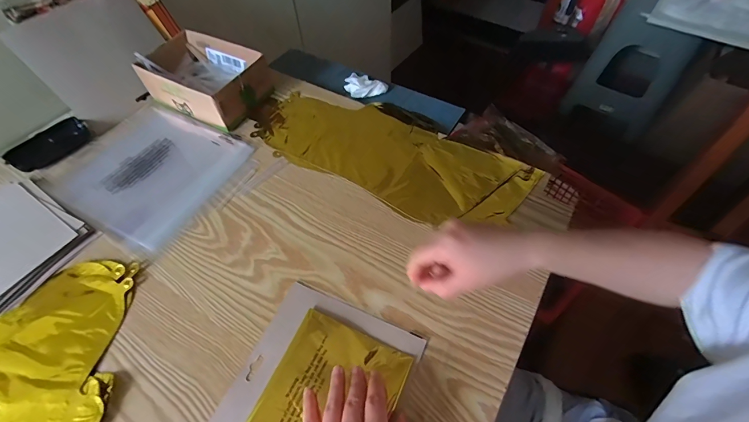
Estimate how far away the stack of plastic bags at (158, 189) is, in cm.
52.5
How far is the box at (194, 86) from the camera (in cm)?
58.9
